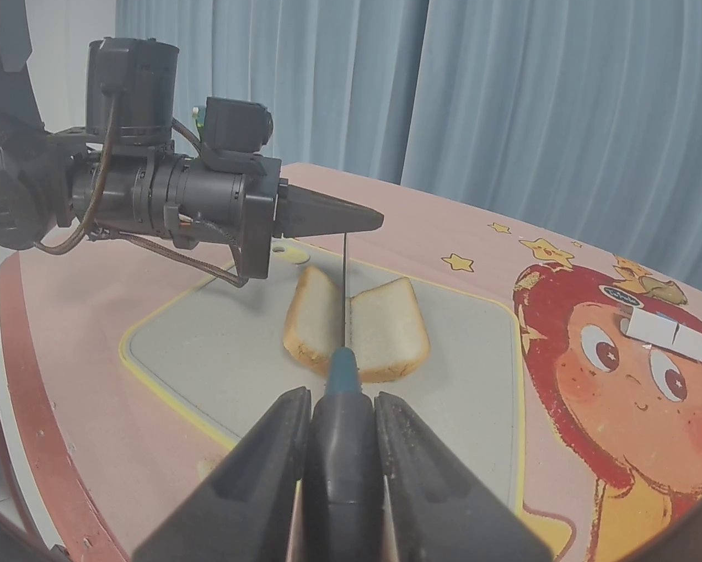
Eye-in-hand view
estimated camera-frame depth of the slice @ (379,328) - 192 millimetres
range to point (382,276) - 262 millimetres
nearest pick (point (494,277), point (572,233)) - point (494,277)
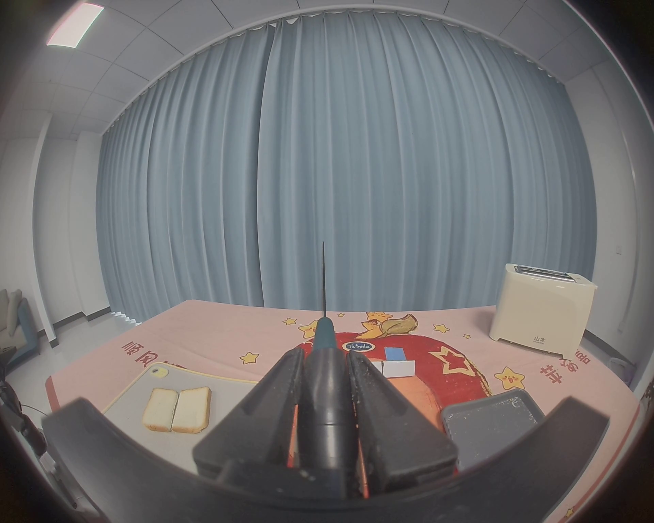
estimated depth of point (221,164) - 908 millimetres
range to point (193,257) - 1122 millimetres
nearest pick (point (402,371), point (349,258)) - point (402,371)
